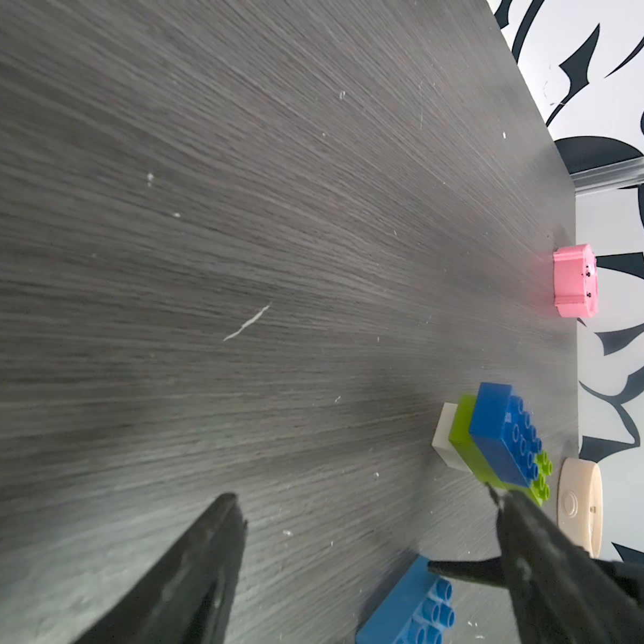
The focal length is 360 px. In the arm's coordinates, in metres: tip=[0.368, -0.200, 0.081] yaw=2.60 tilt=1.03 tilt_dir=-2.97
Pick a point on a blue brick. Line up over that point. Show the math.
Blue brick: at (503, 432)
Spot straight below the gripper: (235, 469)
Error right in the picture ≈ 0.126 m
Error up in the picture ≈ 0.001 m
Picture right, in the arm's axes = (cos(yaw), sin(yaw)) = (cos(2.60), sin(2.60)) = (-0.857, 0.516)
Picture up, in the arm's axes = (-sin(yaw), cos(yaw)) = (-0.516, -0.857)
Move = error right · picture right + error up · picture up = 0.126 · (-0.857, 0.516) + 0.001 · (-0.516, -0.857) = (-0.108, 0.064) m
Goal = tip + move = (0.368, -0.200) + (-0.108, 0.064) = (0.260, -0.136) m
Distance to move = √((-0.108)² + 0.064²) = 0.126 m
Lined up already (within 0.02 m)? 0.126 ≥ 0.02, so no
